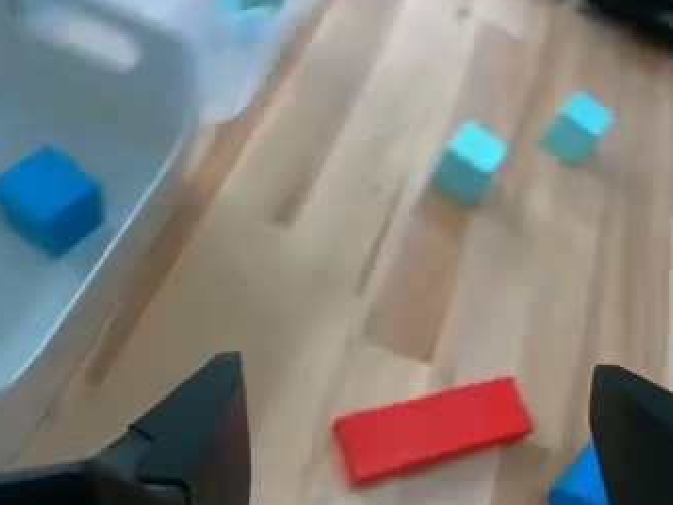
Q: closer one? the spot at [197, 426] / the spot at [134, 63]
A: The spot at [197, 426]
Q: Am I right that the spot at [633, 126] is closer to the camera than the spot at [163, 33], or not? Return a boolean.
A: False
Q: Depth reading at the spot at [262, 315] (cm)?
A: 31.5 cm
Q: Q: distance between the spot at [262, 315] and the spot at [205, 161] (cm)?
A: 9.5 cm
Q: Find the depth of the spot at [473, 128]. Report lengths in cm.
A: 37.4 cm
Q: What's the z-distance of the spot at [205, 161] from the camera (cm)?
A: 35.9 cm
